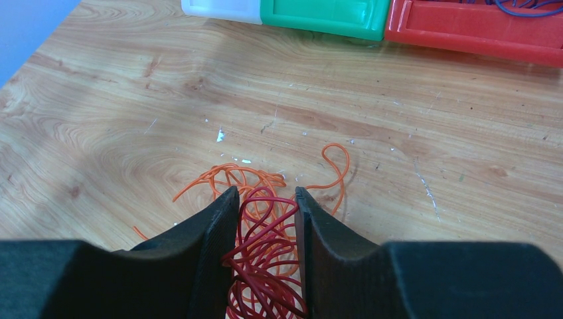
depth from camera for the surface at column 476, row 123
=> 19.4 centimeters.
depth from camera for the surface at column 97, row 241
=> 25.8 centimeters.
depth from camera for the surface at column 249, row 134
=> 25.5 centimeters.
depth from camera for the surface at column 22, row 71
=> 48.2 centimeters.
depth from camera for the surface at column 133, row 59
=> 38.1 centimeters.
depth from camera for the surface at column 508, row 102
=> 19.3 centimeters.
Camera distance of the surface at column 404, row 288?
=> 3.1 centimeters.
